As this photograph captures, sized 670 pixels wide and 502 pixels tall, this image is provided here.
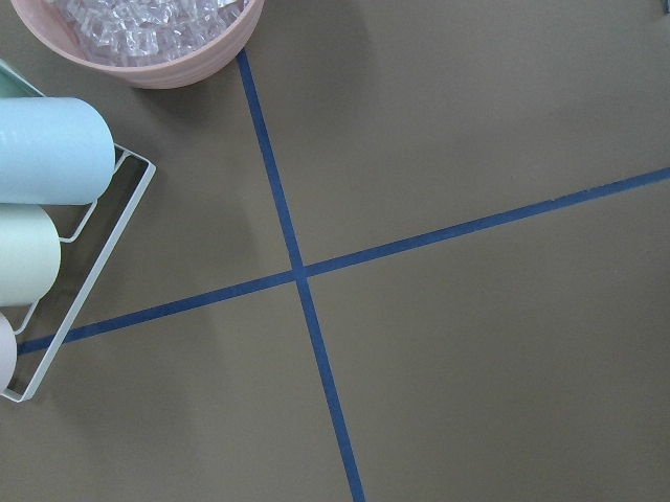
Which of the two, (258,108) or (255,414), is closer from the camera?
(255,414)

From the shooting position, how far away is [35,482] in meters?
0.398

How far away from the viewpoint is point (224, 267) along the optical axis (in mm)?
420

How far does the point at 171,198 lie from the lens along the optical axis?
42.6cm

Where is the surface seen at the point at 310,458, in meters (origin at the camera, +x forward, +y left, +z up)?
(0.405, 0.021, -0.170)

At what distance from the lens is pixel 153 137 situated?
43.2 centimetres

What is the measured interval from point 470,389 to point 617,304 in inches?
5.87

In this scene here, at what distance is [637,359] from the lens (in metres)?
0.419

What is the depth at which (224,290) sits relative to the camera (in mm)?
418

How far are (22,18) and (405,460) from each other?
1.463 feet

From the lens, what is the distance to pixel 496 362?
0.416 meters

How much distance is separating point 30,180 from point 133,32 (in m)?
0.158

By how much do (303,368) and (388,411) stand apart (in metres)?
0.081

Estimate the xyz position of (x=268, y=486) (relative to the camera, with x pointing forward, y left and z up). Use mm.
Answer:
(402, 55, -193)

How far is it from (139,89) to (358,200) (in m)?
0.220

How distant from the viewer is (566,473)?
0.407 meters

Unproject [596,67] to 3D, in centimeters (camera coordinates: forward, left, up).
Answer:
(44.9, -24.1, 17.3)

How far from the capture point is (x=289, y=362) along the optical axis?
1.355ft

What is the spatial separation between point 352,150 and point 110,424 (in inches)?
12.25

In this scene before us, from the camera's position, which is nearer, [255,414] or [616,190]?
[255,414]
